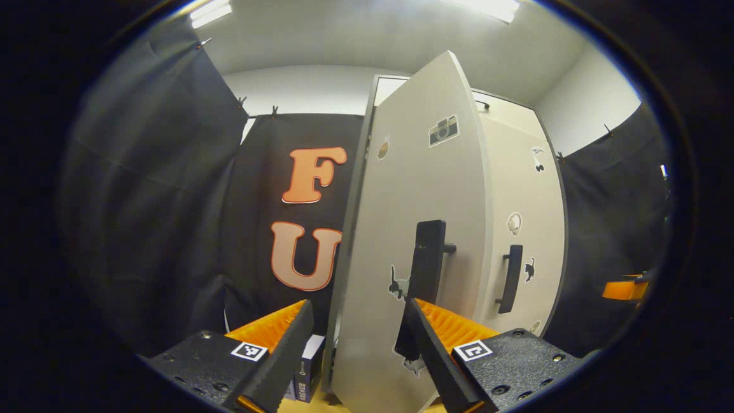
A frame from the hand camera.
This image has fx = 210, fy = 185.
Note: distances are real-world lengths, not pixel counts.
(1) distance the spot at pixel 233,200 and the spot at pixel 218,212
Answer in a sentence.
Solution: The spot at pixel 233,200 and the spot at pixel 218,212 are 4.1 inches apart.
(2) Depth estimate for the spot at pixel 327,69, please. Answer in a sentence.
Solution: The camera sees the spot at pixel 327,69 at a depth of 65.9 inches.
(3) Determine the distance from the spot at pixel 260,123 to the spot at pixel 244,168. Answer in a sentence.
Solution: distance from the spot at pixel 260,123 to the spot at pixel 244,168 is roughly 13.5 inches
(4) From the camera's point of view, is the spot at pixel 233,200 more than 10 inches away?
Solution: Yes
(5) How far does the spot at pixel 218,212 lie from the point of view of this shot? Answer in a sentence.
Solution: The picture puts the spot at pixel 218,212 at a depth of 26.8 inches.
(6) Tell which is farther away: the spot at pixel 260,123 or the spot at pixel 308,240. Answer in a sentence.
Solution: Of the spot at pixel 260,123 and the spot at pixel 308,240, the camera is farther from the spot at pixel 260,123.
